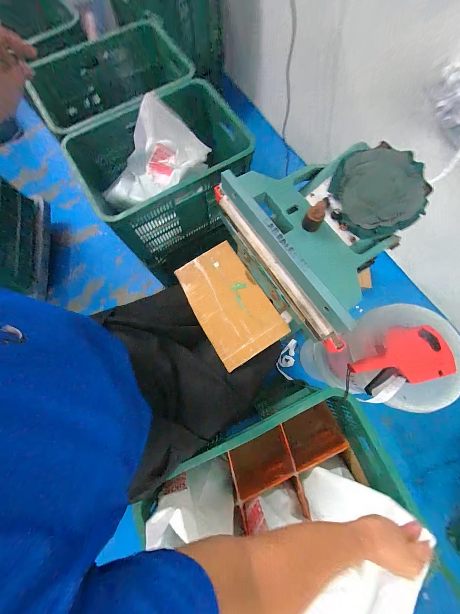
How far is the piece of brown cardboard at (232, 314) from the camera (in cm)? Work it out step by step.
Endpoints: (199, 255), (261, 352)
Real size ≈ 28.0 cm
Apparent size = √((261 - 199)² + (352 - 255)²) = 115 px
Focal length ≈ 220 px
Depth = focal length × real size / apparent size = 220 × 28.0 / 115 = 53.6 cm
